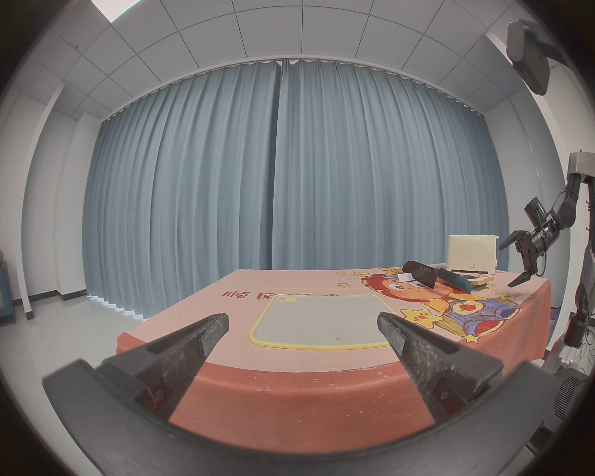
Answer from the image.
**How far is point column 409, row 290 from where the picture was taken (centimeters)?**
~38.5 centimeters

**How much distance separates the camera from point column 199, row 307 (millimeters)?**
~293 millimeters

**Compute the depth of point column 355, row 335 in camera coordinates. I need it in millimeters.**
~211 millimeters

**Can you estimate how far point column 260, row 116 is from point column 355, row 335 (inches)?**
~63.7 inches

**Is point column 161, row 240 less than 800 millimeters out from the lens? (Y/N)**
N

